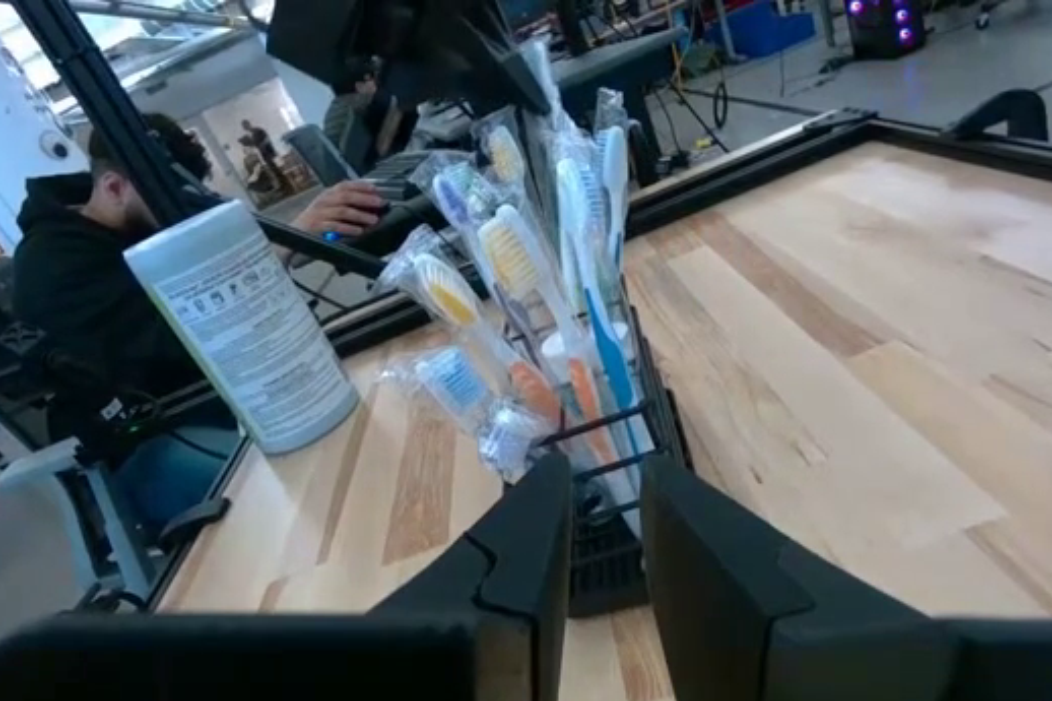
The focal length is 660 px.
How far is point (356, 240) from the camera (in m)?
1.110
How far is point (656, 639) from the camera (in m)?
0.289
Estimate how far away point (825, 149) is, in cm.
72.9
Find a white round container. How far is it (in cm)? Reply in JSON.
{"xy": [210, 273], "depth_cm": 53.5}
